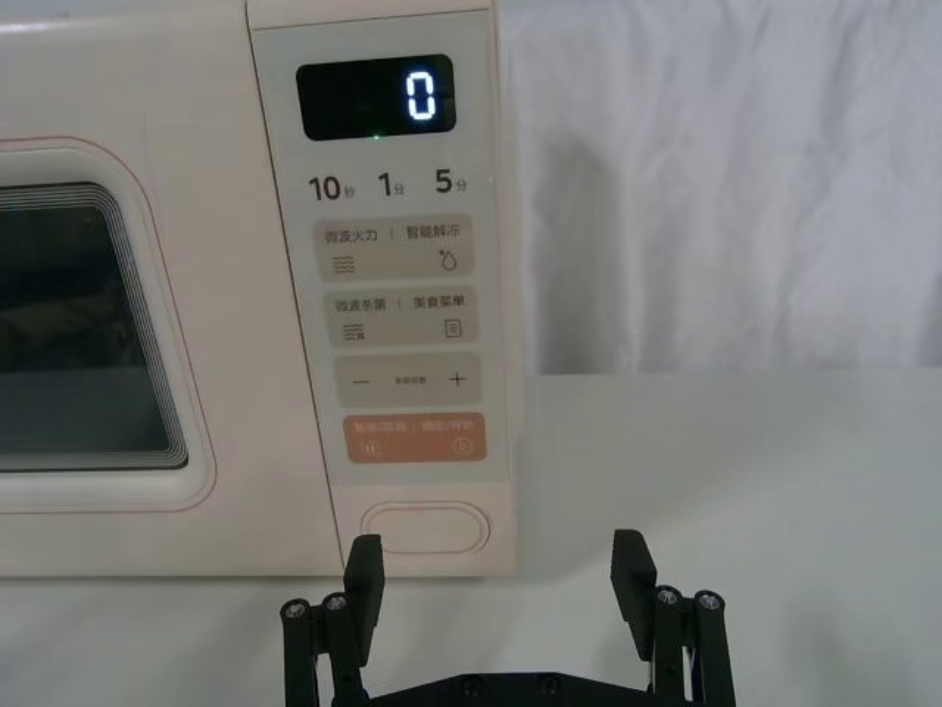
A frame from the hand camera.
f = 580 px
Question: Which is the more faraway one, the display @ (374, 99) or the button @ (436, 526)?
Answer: The button, by depth.

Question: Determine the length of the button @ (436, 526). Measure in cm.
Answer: I'd guess 5.7 cm.

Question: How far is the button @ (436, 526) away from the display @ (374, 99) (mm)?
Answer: About 176 mm.

